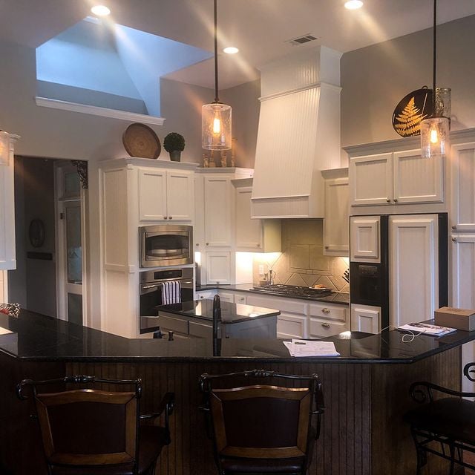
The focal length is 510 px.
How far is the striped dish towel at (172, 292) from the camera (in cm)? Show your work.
Endpoints: (170, 280), (170, 304)
Physical size ~ 25.6 cm
Apparent size = 304 - 280 = 24 px
Depth = focal length * physical size / apparent size = 510 * 25.6 / 24 = 544.0 cm
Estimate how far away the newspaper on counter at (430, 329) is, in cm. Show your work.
Endpoints: (400, 325), (452, 333)
Physical size ~ 29.6 cm
Apparent size = sqrt((452 - 400)**2 + (333 - 325)**2) = 53 px
Depth = focal length * physical size / apparent size = 510 * 29.6 / 53 = 284.8 cm
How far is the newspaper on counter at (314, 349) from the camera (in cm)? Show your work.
Endpoints: (286, 348), (335, 348)
Physical size ~ 24.2 cm
Apparent size = 335 - 286 = 49 px
Depth = focal length * physical size / apparent size = 510 * 24.2 / 49 = 251.9 cm
